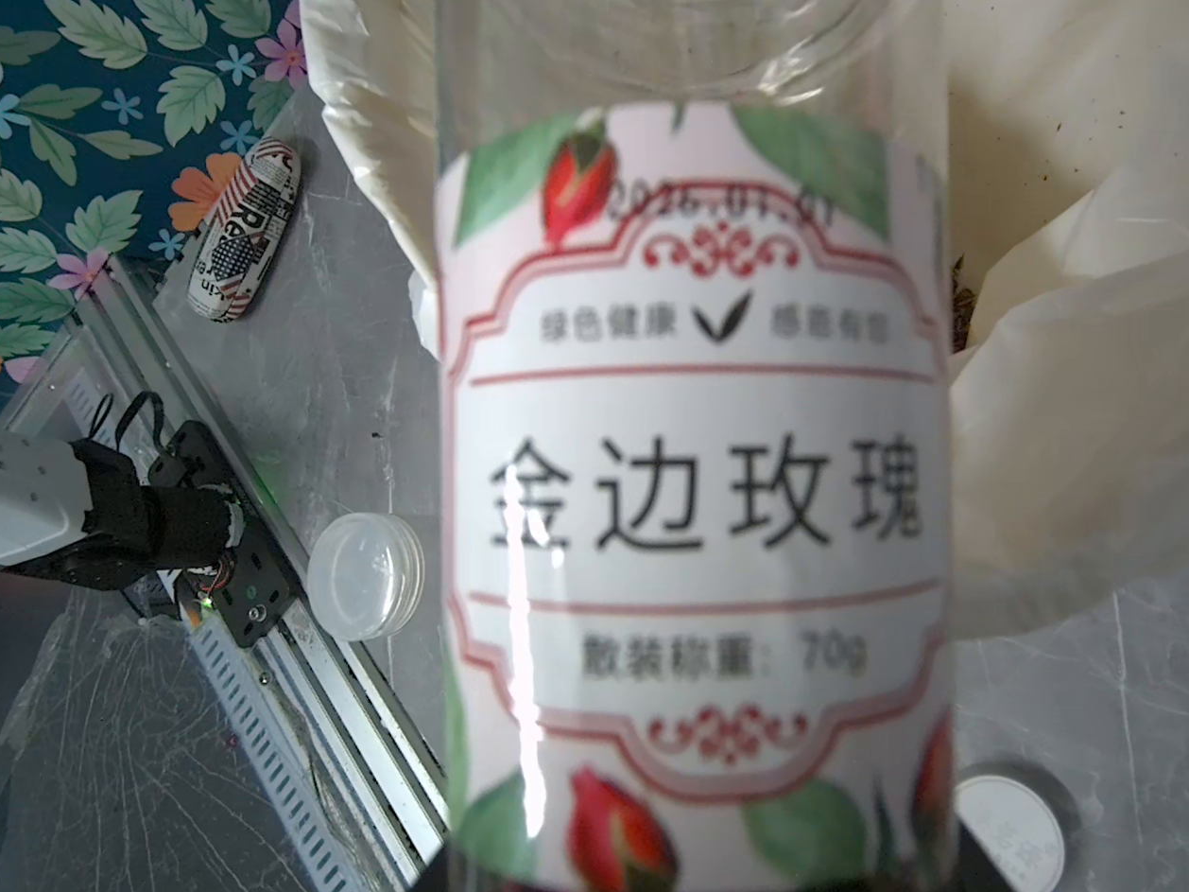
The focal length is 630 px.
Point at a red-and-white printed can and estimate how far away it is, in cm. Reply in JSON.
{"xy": [243, 232], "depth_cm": 56.2}
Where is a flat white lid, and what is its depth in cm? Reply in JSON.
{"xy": [1014, 828], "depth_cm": 35.1}
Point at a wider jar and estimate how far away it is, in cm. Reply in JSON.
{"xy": [695, 475], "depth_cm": 5.5}
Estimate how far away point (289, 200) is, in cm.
57.4
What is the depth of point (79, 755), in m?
0.577
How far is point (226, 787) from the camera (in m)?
0.523
